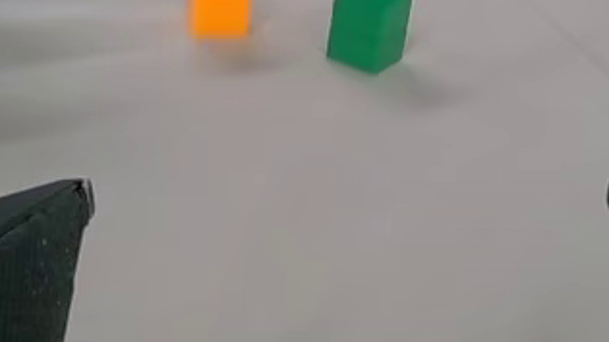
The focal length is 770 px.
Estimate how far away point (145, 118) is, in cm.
33.6
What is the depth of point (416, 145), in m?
0.342
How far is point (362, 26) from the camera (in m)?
0.399
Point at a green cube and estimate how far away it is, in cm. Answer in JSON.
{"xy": [368, 28], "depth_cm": 39.7}
